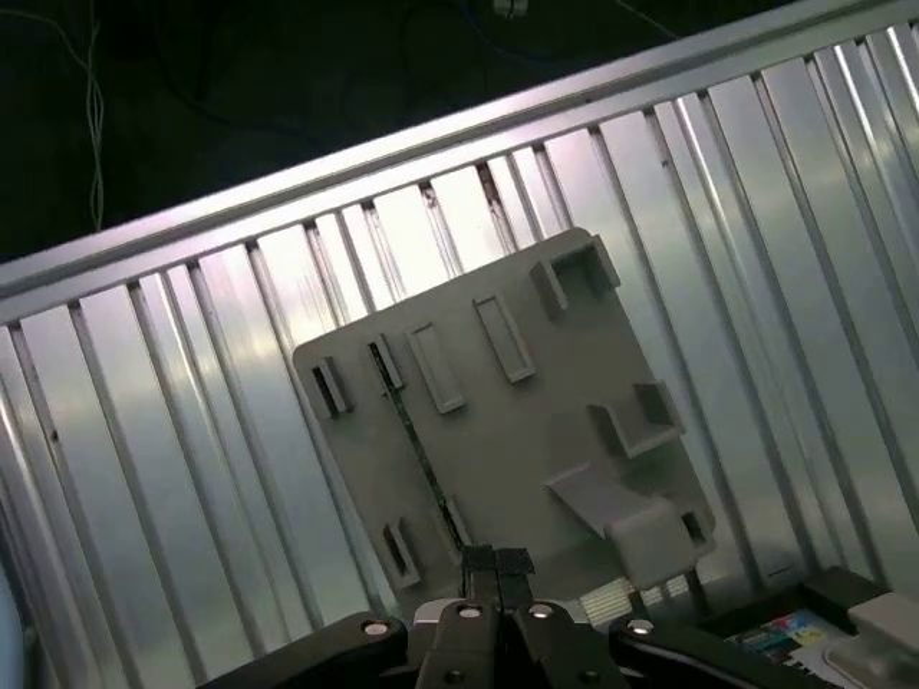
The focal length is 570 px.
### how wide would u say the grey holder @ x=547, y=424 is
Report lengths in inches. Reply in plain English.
To fit around the grey holder @ x=547, y=424, the fingers should spread 7.9 inches.

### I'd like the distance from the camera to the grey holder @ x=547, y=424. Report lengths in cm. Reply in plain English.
The distance from the camera to the grey holder @ x=547, y=424 is 36.0 centimeters.

